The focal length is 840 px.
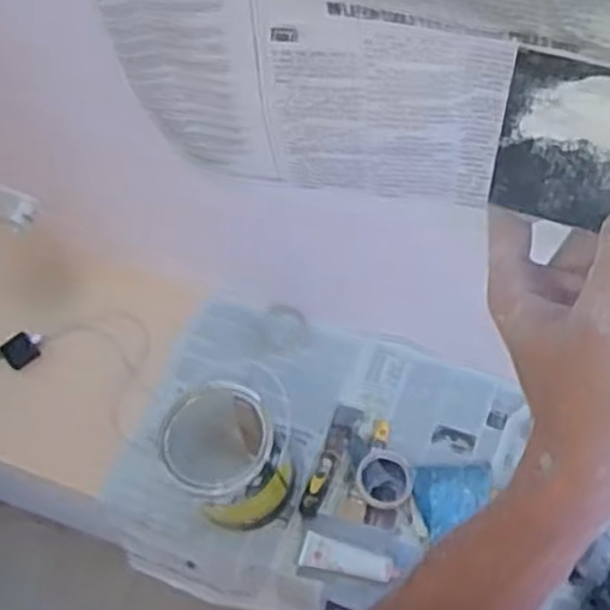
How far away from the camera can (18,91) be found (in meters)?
1.55

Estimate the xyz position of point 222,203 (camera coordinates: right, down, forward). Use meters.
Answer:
(-0.141, -0.179, 1.533)

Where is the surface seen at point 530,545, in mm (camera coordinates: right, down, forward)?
(92, 99, 333)

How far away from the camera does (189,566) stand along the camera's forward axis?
140.9cm

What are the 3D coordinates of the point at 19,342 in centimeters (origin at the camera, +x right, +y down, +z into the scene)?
(-50.0, 6.8, 158.9)

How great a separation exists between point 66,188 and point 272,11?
1.22 m

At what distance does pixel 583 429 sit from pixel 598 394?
15 millimetres

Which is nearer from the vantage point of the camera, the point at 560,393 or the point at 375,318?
the point at 560,393

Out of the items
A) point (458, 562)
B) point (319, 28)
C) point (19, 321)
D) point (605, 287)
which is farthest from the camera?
point (19, 321)

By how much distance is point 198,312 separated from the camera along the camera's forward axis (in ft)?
5.05

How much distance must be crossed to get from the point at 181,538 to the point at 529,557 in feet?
3.77

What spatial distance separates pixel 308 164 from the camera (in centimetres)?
49.5

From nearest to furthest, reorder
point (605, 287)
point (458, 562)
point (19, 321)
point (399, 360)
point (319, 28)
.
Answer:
point (605, 287), point (458, 562), point (319, 28), point (399, 360), point (19, 321)

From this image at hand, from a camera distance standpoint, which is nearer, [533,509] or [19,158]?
[533,509]

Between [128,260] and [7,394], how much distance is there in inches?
13.50

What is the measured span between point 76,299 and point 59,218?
0.15 metres

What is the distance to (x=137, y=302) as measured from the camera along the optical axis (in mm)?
1615

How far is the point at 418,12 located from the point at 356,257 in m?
1.07

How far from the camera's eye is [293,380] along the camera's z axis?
1.49 meters

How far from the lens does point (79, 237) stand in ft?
5.28

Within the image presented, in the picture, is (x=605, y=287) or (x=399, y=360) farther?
(x=399, y=360)

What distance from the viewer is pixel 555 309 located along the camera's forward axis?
0.33 metres

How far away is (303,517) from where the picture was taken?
134.9 centimetres
